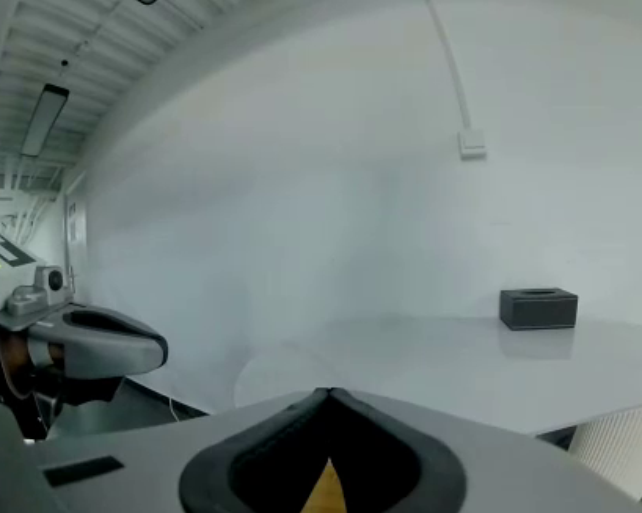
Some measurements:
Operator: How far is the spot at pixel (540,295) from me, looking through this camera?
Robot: around 60.5 centimeters
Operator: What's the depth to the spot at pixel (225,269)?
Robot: around 130.5 centimeters
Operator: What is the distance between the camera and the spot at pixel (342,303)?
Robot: around 103.6 centimeters
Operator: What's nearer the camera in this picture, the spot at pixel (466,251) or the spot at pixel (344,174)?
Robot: the spot at pixel (466,251)
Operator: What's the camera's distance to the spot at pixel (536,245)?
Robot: around 71.6 centimeters
